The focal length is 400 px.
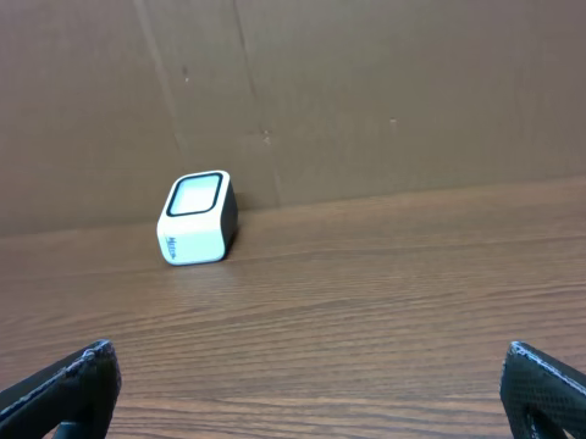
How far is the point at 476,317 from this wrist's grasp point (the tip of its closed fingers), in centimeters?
30.1

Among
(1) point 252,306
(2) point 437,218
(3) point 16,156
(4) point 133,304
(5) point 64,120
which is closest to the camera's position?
(1) point 252,306

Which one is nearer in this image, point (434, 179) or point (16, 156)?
point (434, 179)

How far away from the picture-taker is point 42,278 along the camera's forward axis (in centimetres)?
59.1

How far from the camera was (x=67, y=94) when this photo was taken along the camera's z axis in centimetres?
64.5

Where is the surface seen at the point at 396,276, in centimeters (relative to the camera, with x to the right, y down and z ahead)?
(11.1, 6.1, 42.2)

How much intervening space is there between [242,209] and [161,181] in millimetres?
146

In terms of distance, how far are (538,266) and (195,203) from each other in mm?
415

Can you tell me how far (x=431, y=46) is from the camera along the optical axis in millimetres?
511

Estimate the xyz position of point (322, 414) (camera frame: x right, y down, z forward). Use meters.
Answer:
(0.022, 0.144, 0.291)

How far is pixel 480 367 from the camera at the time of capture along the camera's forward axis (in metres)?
0.297

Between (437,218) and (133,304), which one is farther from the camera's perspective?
(437,218)

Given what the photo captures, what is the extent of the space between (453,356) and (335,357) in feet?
0.316

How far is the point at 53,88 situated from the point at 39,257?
27.6cm

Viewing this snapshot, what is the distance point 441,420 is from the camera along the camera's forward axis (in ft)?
0.876

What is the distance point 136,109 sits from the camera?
632mm

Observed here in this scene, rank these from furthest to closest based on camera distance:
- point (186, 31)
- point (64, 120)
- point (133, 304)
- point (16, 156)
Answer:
point (16, 156) → point (64, 120) → point (186, 31) → point (133, 304)

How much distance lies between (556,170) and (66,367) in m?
0.638

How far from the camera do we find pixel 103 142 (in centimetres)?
67.2

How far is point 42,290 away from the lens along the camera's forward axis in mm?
558

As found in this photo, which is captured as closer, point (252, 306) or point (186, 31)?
point (252, 306)

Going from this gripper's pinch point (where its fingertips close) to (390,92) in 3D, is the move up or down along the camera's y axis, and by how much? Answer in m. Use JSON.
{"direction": "up", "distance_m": 0.213}

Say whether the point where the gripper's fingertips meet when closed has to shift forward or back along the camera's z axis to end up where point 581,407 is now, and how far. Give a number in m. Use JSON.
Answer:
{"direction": "back", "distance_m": 0.029}

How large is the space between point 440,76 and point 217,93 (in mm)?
319

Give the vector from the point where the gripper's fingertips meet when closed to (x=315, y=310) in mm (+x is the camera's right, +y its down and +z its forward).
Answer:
(20, 57, 304)

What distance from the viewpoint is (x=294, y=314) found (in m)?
0.402

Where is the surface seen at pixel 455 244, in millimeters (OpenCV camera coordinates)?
(190, 29, 454)
